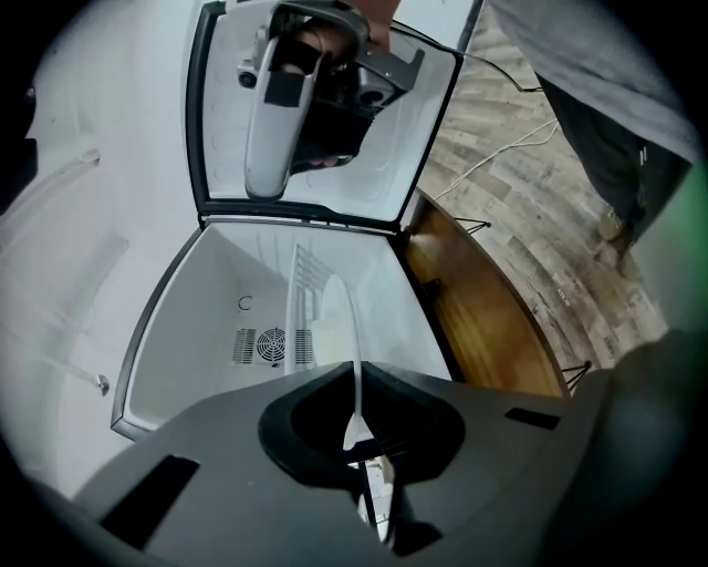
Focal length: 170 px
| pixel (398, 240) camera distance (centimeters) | 44.7 |
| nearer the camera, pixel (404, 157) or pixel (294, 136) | pixel (294, 136) |
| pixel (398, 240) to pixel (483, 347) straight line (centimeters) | 32.8 |
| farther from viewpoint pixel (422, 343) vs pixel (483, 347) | pixel (422, 343) |
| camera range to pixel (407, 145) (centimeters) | 25.8 |
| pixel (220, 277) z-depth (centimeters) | 34.8 |
